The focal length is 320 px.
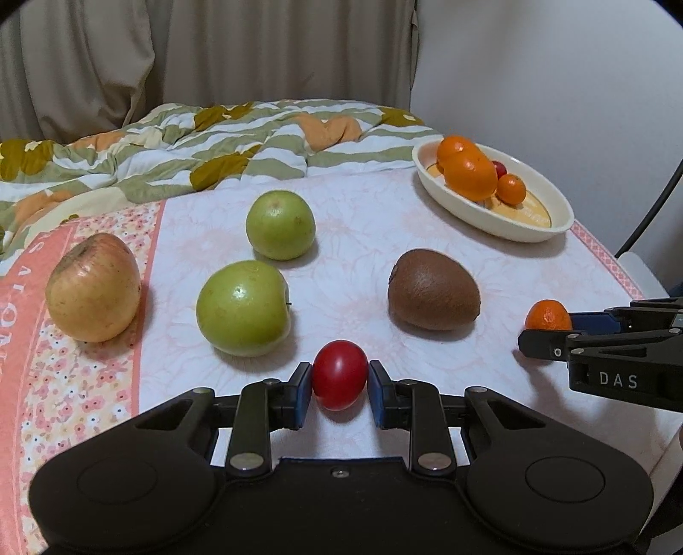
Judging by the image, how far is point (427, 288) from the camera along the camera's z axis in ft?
0.60

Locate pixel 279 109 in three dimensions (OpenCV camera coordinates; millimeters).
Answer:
(-210, -641, 942)

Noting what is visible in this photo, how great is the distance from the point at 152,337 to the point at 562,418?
10.87 inches

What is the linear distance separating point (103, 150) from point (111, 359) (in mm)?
912

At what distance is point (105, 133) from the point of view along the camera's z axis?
737mm

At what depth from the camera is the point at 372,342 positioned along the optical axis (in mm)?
195

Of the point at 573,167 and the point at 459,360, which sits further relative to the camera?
the point at 573,167

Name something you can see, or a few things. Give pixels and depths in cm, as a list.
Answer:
- red cherry tomato [340, 374]: 14.0 cm
- yellow-red apple [94, 293]: 14.1 cm
- rumpled striped quilt [214, 141]: 77.3 cm

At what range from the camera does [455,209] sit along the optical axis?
0.898 feet

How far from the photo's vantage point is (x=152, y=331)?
0.606ft

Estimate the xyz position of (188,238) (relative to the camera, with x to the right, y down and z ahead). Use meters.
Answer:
(-0.130, -0.051, 0.247)

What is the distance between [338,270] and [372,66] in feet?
4.65

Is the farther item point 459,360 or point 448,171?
point 448,171

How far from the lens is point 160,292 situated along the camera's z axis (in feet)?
0.68

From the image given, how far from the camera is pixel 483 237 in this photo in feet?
0.92

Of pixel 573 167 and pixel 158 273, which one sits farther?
pixel 573 167

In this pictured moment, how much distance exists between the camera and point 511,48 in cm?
64.7

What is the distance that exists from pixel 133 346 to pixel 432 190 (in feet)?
0.93
